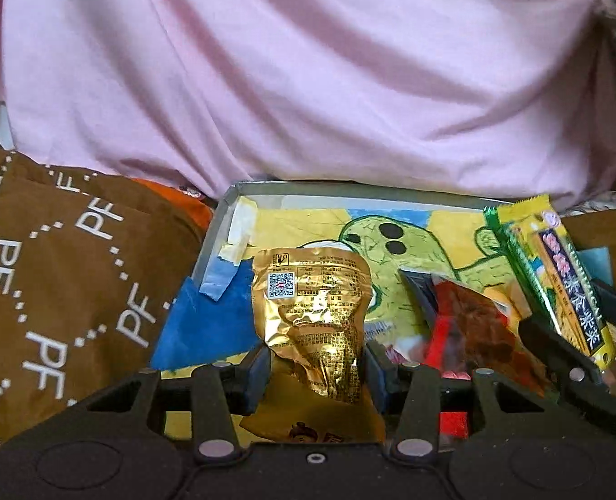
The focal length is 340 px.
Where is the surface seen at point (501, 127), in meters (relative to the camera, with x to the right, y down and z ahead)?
(0.219, -0.143, 0.323)

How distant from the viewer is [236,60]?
0.861 feet

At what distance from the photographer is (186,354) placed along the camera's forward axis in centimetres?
19.6

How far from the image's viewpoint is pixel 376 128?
0.292 meters

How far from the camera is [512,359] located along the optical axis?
0.177m

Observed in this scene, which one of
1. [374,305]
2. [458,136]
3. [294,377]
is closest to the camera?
[294,377]

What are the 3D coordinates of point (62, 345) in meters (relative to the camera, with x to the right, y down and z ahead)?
(-0.129, 0.048, 0.138)

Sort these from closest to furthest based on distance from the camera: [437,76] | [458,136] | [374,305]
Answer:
1. [374,305]
2. [437,76]
3. [458,136]

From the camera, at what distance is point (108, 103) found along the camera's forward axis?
0.266 meters

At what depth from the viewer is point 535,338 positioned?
0.419 ft

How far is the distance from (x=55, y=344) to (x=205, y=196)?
213mm

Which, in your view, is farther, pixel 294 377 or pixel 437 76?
pixel 437 76

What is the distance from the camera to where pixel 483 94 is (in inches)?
11.56

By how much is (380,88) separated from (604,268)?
28.5cm

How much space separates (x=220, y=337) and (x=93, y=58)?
291 mm

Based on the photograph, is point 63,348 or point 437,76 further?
point 437,76

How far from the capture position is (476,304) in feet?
0.714

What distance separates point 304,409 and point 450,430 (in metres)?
0.080

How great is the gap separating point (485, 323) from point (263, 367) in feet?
0.509

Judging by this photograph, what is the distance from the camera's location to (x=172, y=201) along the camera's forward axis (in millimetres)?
274

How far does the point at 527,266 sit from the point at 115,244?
22.6 cm

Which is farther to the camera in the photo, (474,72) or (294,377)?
(474,72)

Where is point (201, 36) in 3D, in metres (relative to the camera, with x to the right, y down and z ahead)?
(-0.098, -0.197, 0.254)
